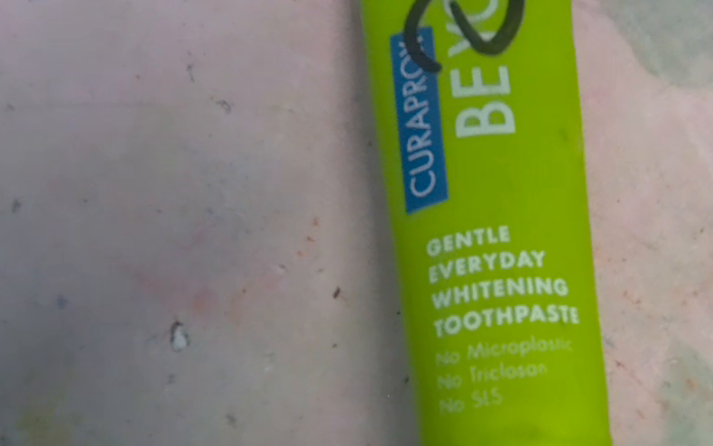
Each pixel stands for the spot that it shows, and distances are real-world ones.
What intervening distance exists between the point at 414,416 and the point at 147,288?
0.052 m

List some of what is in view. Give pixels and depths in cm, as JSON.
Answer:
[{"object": "green toothpaste tube", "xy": [486, 218], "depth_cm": 9.2}]

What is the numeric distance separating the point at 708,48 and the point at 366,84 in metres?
0.069

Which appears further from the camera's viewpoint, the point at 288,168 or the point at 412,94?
the point at 288,168

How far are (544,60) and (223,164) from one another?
0.063 meters

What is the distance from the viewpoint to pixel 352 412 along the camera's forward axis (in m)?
0.108

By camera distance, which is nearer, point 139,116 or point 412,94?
point 412,94

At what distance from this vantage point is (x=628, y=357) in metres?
0.099

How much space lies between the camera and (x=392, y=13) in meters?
0.109

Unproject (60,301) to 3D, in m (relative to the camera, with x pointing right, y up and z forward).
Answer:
(-0.049, -0.014, 0.123)

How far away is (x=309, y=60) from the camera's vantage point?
0.424 ft

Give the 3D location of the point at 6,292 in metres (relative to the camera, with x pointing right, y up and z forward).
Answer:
(-0.057, -0.012, 0.124)

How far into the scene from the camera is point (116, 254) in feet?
0.408

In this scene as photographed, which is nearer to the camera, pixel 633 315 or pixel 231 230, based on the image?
pixel 633 315

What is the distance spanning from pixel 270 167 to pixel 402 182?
3.3 centimetres

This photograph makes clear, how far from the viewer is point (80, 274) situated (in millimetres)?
124

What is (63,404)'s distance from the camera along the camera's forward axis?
11.7 centimetres

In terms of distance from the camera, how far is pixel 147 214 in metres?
0.126
